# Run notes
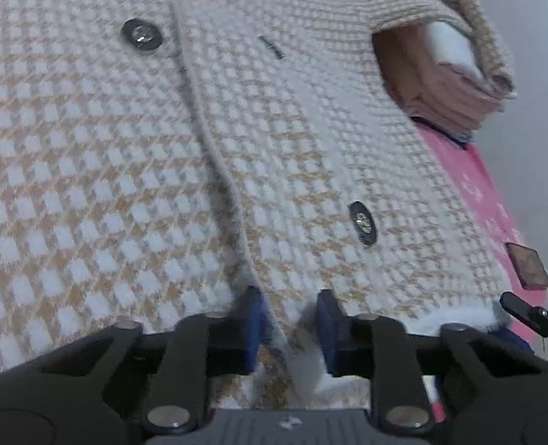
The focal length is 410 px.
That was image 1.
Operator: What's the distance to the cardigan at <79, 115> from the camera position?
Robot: Approximately 0.164m
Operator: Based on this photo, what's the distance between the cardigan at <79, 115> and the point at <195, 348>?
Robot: Approximately 0.130m
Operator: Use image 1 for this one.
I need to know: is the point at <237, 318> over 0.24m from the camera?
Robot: No
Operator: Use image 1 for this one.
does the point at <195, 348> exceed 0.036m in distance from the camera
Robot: Yes
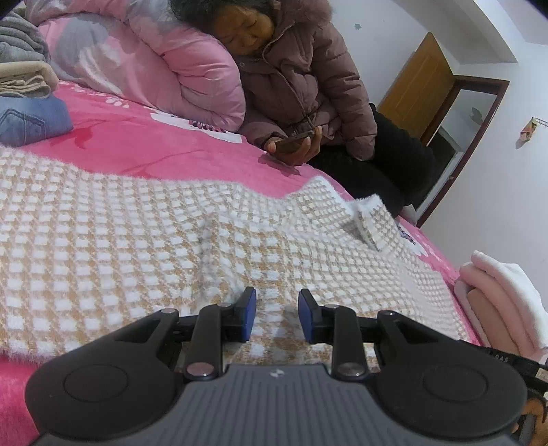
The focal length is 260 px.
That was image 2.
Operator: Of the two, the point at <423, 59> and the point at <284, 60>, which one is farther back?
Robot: The point at <423, 59>
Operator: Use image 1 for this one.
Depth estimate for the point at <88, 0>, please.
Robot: Approximately 0.210m
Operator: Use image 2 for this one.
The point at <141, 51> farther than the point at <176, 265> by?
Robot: Approximately 0.208m
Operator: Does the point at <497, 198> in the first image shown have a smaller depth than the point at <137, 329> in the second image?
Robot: No
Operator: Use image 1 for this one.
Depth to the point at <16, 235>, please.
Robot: Approximately 0.119m
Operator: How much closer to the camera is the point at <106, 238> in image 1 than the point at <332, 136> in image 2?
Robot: 0.531m
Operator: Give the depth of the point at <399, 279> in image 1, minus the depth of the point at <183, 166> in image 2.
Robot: -0.048m
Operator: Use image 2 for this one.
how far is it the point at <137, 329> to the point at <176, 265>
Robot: Approximately 0.077m
